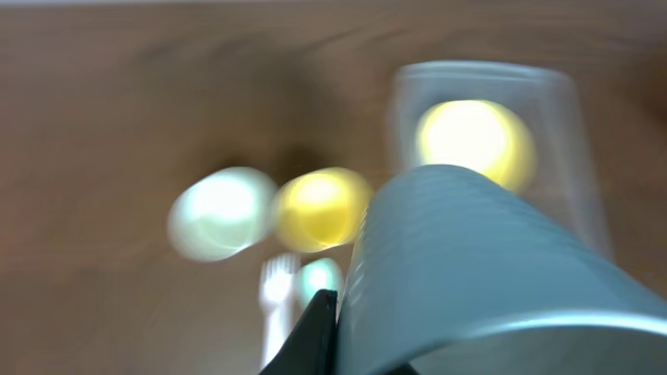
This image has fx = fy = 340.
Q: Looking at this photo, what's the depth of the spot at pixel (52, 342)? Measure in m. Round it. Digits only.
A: 0.33
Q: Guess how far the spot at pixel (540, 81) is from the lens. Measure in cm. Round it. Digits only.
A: 54
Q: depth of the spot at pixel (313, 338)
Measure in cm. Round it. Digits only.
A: 7
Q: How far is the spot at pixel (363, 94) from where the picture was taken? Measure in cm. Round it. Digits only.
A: 47
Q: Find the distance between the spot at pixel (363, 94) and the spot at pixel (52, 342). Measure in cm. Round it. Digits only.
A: 45
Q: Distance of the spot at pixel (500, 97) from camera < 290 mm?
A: Nope
